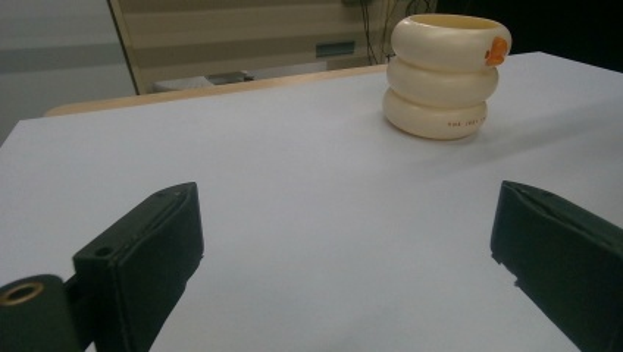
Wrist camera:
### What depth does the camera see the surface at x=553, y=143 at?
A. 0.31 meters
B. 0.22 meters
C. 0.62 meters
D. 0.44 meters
A

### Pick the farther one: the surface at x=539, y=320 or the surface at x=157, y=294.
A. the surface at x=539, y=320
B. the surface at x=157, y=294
A

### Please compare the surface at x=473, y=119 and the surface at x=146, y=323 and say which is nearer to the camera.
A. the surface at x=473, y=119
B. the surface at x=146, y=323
B

